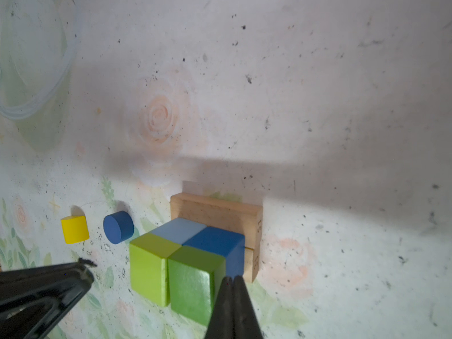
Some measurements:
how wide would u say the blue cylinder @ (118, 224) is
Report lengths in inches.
1.2 in
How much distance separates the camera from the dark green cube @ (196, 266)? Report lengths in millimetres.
98 mm
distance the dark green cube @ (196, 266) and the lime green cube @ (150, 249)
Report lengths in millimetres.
32 mm
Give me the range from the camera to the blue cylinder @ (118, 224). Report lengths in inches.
7.7 in
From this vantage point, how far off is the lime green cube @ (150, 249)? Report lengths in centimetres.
11.1 cm
